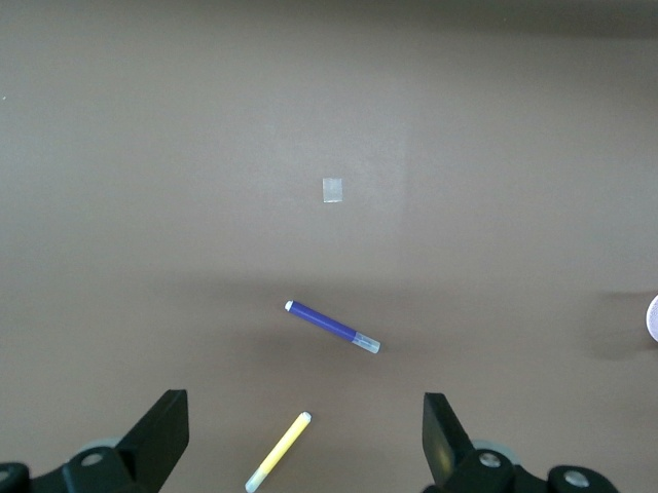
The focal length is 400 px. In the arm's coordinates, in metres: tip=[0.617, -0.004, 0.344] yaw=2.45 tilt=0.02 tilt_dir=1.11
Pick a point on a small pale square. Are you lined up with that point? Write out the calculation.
Small pale square: pixel (332, 185)
Where the gripper would land: (323, 269)
Gap right in the picture ~ 0.014 m
Gap up in the picture ~ 0.107 m
Picture right, in the arm's axes = (cos(yaw), sin(yaw)) = (cos(2.45), sin(2.45)) = (-0.770, 0.638)
Picture up, in the arm's axes = (-sin(yaw), cos(yaw)) = (-0.638, -0.770)
Move = gap right * picture right + gap up * picture up = 0.014 * (-0.770, 0.638) + 0.107 * (-0.638, -0.770) = (-0.079, -0.073) m
New position = tip + move = (0.617, -0.004) + (-0.079, -0.073) = (0.538, -0.077) m
Distance to move = sqrt((-0.079)**2 + (-0.073)**2) = 0.108 m
Lined up (within 0.02 m)? 0.108 >= 0.02, so no
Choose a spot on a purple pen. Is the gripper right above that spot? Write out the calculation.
Purple pen: pixel (293, 307)
Where the gripper would land: (323, 269)
Gap right in the picture ~ -0.039 m
Gap up in the picture ~ -0.048 m
Picture right, in the arm's axes = (cos(yaw), sin(yaw)) = (cos(2.45), sin(2.45)) = (-0.770, 0.638)
Picture up, in the arm's axes = (-sin(yaw), cos(yaw)) = (-0.638, -0.770)
Move = gap right * picture right + gap up * picture up = -0.039 * (-0.770, 0.638) + (-0.048) * (-0.638, -0.770) = (0.061, 0.012) m
New position = tip + move = (0.617, -0.004) + (0.061, 0.012) = (0.678, 0.008) m
Distance to move = sqrt(0.061**2 + 0.012**2) = 0.062 m
Lined up (within 0.02 m)? 0.062 >= 0.02, so no
